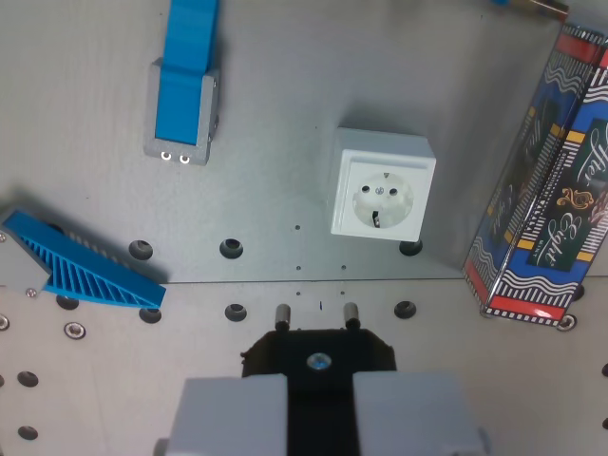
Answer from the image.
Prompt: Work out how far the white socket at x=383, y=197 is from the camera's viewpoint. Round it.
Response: Somewhere near 39 centimetres.

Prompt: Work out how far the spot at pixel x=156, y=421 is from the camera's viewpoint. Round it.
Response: Somewhere near 53 centimetres.

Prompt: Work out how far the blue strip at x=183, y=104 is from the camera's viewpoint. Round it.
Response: Somewhere near 36 centimetres.

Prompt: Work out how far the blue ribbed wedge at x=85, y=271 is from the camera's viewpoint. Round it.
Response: Somewhere near 42 centimetres.

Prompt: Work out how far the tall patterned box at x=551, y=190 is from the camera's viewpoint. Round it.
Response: Somewhere near 36 centimetres.

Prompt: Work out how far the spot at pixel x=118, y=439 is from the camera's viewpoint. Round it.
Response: Somewhere near 54 centimetres.

